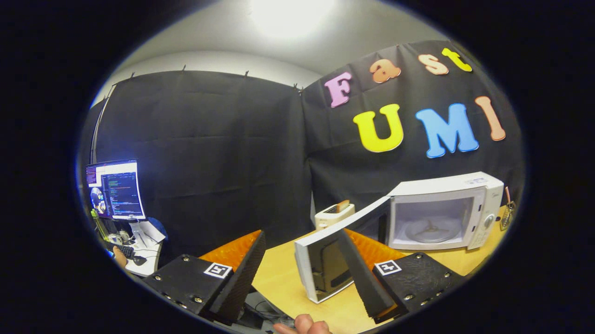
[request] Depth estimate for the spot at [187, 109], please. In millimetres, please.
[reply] 695 millimetres
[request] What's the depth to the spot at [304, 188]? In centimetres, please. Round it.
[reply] 116 centimetres
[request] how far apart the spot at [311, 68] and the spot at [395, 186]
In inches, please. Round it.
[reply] 90 inches
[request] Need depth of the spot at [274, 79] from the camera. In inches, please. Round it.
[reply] 59 inches
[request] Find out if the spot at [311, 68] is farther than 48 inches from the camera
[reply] Yep
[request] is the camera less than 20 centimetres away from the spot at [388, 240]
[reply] Nope
